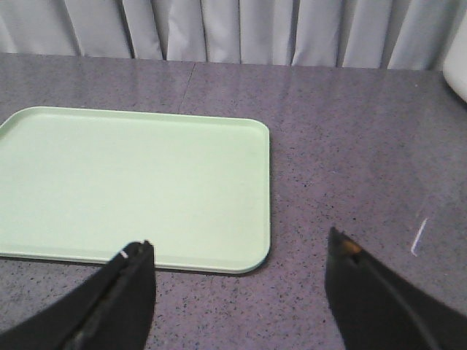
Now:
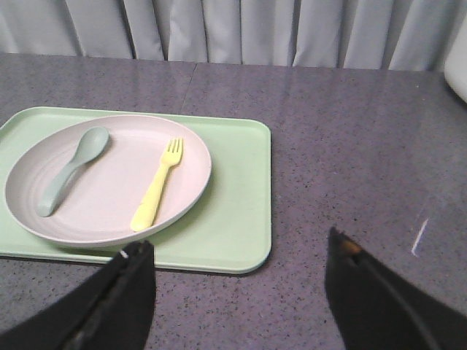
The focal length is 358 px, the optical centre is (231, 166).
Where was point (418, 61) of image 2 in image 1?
[417, 60]
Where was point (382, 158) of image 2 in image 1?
[381, 157]
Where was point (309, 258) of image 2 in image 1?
[308, 257]
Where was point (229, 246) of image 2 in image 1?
[228, 245]
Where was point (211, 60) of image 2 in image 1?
[210, 60]
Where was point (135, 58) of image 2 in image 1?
[134, 58]
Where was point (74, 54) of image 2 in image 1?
[72, 54]
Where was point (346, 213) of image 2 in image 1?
[345, 212]
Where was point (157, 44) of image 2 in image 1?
[156, 44]
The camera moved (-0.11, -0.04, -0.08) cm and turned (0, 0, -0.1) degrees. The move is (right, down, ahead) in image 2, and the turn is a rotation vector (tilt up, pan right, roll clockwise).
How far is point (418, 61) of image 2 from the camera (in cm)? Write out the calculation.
Same point in image 1: (417, 60)
Lens distortion: small
Without the rotation = (417, 60) rotated by (0, 0, 0.1) degrees = (417, 60)
Parallax in x = 417 - 418 = -1 px, too small to triangulate
Estimated depth ≈ 70.3 cm
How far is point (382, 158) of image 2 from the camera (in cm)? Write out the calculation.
Same point in image 1: (381, 157)
Lens distortion: small
Without the rotation = (381, 157) rotated by (0, 0, 0.1) degrees = (381, 157)
Parallax in x = 381 - 382 = -1 px, too small to triangulate
Estimated depth ≈ 48.8 cm
